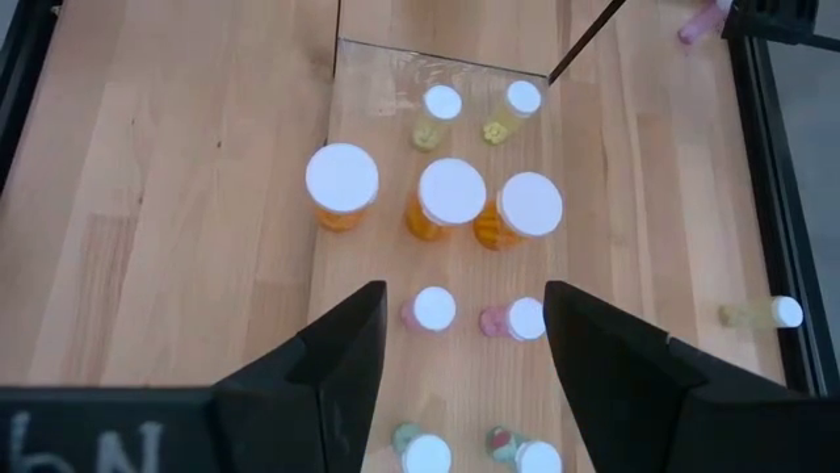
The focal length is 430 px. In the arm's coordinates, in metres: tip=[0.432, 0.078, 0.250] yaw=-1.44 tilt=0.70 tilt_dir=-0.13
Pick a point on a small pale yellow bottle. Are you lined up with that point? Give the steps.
Small pale yellow bottle: at (520, 104)
Going straight down, the gripper lands at: (365, 354)
Gap right in the picture ≈ 0.097 m
Gap up in the picture ≈ 0.174 m
Picture right, in the arm's axes = (cos(yaw), sin(yaw)) = (cos(-1.44), sin(-1.44)) = (0.130, -0.991)
Picture up, in the arm's axes = (-sin(yaw), cos(yaw)) = (0.991, 0.130)
Move = gap right * picture right + gap up * picture up = 0.097 * (0.130, -0.991) + 0.174 * (0.991, 0.130) = (0.185, -0.074) m
New position = tip + move = (0.432, 0.078) + (0.185, -0.074) = (0.617, 0.004) m
Length of the move = sqrt(0.185^2 + (-0.074)^2) = 0.199 m
Lined up (within 0.02 m)? 0.199 >= 0.02, so no
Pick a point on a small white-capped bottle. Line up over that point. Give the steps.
Small white-capped bottle: at (427, 313)
Going straight down, the gripper lands at: (365, 354)
Gap right in the picture ≈ 0.027 m
Gap up in the picture ≈ 0.020 m
Picture right, in the arm's axes = (cos(yaw), sin(yaw)) = (cos(-1.44), sin(-1.44)) = (0.130, -0.991)
Picture up, in the arm's axes = (-sin(yaw), cos(yaw)) = (0.991, 0.130)
Move = gap right * picture right + gap up * picture up = 0.027 * (0.130, -0.991) + 0.020 * (0.991, 0.130) = (0.023, -0.024) m
New position = tip + move = (0.432, 0.078) + (0.023, -0.024) = (0.455, 0.054) m
Length of the move = sqrt(0.023^2 + (-0.024)^2) = 0.033 m
Lined up already (within 0.02 m)? 0.033 >= 0.02, so no
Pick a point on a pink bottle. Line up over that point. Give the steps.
Pink bottle: at (512, 321)
Going straight down, the gripper lands at: (365, 354)
Gap right in the picture ≈ 0.082 m
Gap up in the picture ≈ 0.016 m
Picture right, in the arm's axes = (cos(yaw), sin(yaw)) = (cos(-1.44), sin(-1.44)) = (0.130, -0.991)
Picture up, in the arm's axes = (-sin(yaw), cos(yaw)) = (0.991, 0.130)
Move = gap right * picture right + gap up * picture up = 0.082 * (0.130, -0.991) + 0.016 * (0.991, 0.130) = (0.027, -0.079) m
New position = tip + move = (0.432, 0.078) + (0.027, -0.079) = (0.459, -0.001) m
Length of the move = sqrt(0.027^2 + (-0.079)^2) = 0.083 m
Lined up already (within 0.02 m)? 0.083 >= 0.02, so no
